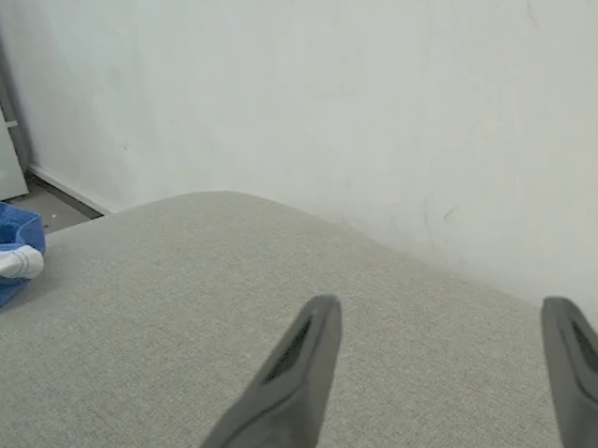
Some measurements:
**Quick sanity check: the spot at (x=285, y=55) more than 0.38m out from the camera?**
yep

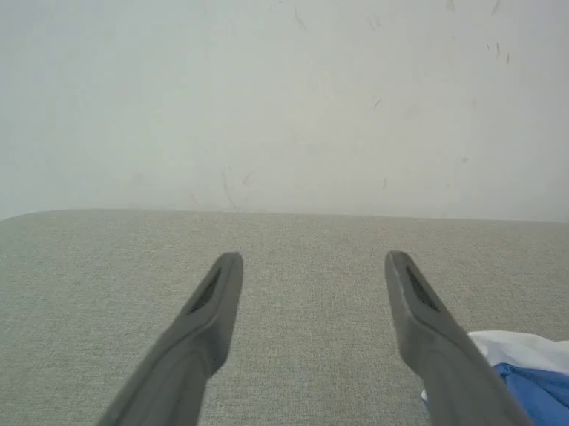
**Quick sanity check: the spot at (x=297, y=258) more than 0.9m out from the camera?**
nope

